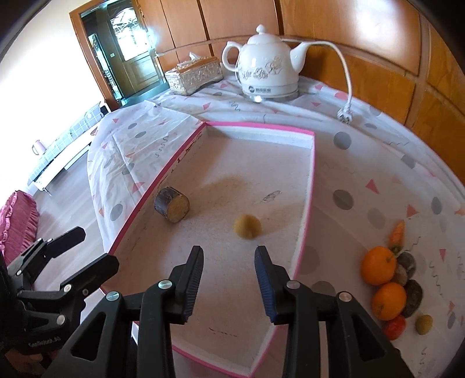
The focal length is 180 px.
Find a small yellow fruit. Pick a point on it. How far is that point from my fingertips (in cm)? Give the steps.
Where the fingertips would meet: pixel (229, 252), depth ≈ 12.9 cm
Small yellow fruit: pixel (247, 227), depth ≈ 17.7 cm
Ahead = object depth − fingertip depth = 17.7 − 12.9 = 4.8 cm
Right of the fingertips ≈ 1.8 cm
Down from the fingertips ≈ -1.2 cm
Total distance = √(ahead² + right² + down²) = √(4.8² + 1.8² + (-1.2)²) = 5.3 cm
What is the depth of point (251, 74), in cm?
32.6
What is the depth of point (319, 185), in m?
0.21
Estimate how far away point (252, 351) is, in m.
0.12
